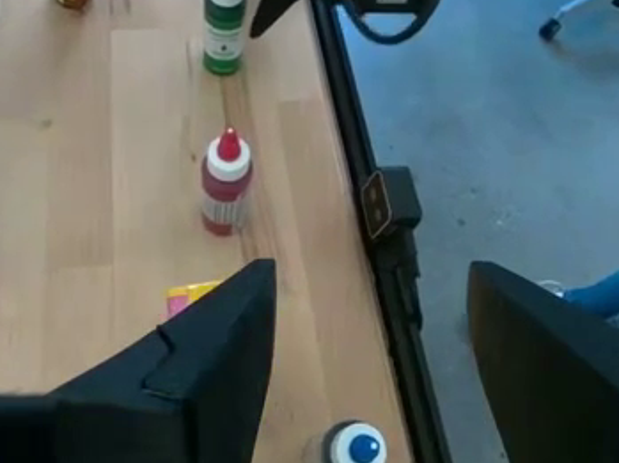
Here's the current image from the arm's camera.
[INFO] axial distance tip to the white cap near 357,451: 0.13 m
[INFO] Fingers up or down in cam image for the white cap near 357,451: Down
